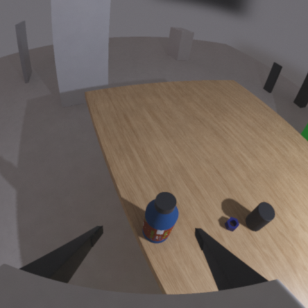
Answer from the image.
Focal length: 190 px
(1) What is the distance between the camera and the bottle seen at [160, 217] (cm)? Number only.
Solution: 26.0
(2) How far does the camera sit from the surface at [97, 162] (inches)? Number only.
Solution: 47.7
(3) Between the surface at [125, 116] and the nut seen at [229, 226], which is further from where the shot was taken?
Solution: surface at [125, 116]
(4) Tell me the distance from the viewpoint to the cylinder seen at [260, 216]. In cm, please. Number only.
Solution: 32.1
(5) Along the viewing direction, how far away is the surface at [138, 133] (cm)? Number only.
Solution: 53.0
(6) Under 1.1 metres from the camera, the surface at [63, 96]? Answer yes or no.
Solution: No
